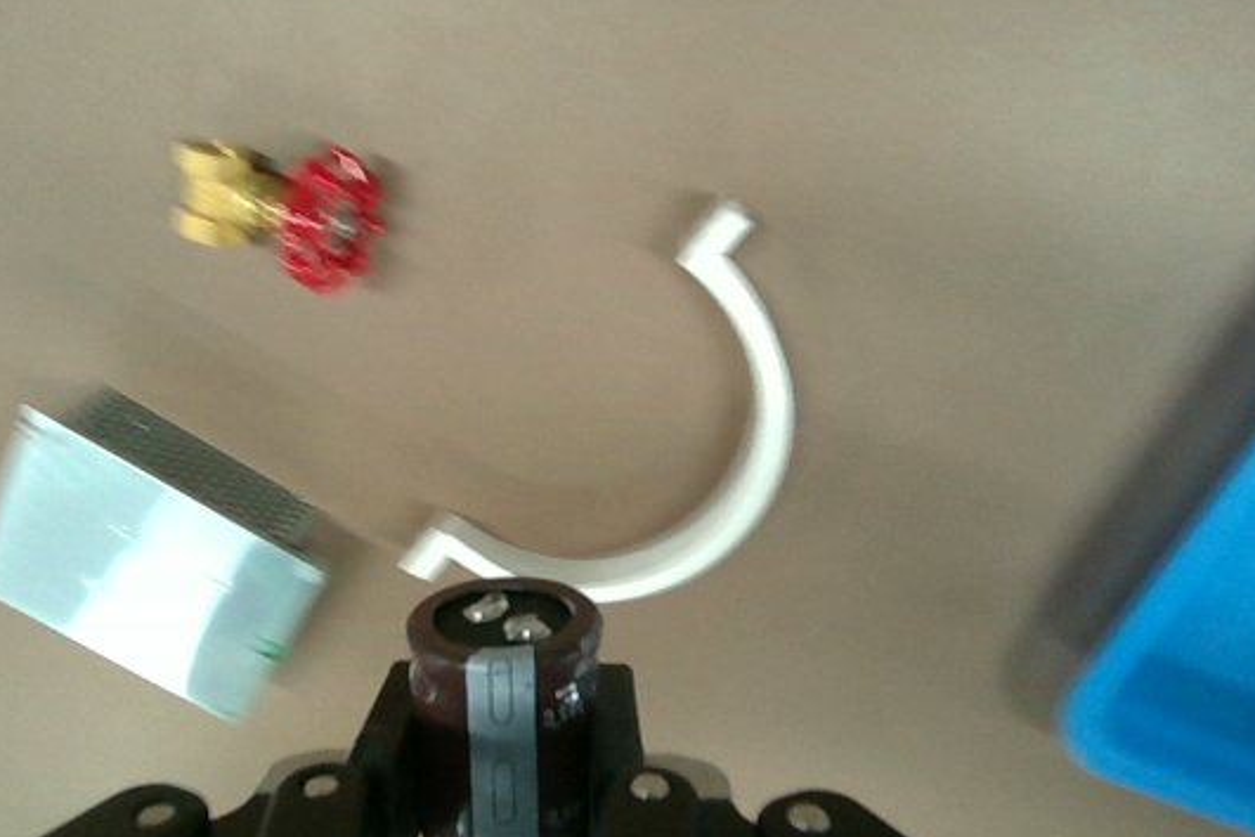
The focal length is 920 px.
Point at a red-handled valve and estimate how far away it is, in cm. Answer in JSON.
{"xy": [329, 223], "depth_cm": 31.8}
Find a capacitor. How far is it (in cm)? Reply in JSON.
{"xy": [502, 649], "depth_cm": 13.3}
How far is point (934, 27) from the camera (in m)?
0.313
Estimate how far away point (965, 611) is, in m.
0.394
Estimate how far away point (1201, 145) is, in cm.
31.9
